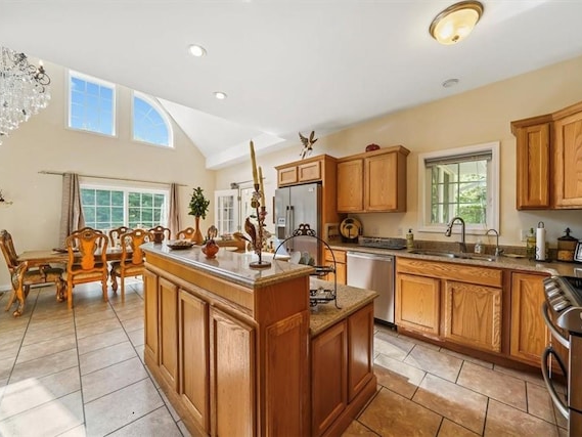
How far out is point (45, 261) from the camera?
11.4ft

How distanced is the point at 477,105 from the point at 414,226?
1.50 meters

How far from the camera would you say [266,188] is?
5456mm

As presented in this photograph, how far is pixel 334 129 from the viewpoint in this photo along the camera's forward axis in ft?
13.2

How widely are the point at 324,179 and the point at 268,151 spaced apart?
2.29m

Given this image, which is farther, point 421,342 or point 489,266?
point 421,342

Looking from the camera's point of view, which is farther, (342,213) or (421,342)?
(342,213)

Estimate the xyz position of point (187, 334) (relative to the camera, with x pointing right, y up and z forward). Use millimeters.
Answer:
(-606, -682, 1498)

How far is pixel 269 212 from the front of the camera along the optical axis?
5568mm

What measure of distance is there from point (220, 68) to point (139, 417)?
2.84 m

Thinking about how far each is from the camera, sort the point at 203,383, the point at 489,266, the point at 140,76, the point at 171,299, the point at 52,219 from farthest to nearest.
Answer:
the point at 52,219, the point at 140,76, the point at 489,266, the point at 171,299, the point at 203,383

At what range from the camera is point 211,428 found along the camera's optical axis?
4.42 feet

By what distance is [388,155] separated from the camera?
10.2 feet

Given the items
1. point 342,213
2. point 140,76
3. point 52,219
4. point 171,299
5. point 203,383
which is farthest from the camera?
point 52,219

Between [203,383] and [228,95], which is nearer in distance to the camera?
[203,383]

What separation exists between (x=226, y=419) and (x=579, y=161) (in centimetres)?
298

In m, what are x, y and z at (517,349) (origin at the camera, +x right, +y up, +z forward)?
(1.86, -1.08, 1.99)

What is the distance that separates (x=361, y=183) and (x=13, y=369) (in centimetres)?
388

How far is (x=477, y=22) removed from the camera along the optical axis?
175 centimetres

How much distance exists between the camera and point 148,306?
2.06m

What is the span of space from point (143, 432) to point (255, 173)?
1.68 m

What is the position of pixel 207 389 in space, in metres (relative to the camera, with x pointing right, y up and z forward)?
(-0.44, -0.91, 1.35)

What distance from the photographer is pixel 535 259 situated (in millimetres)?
2173
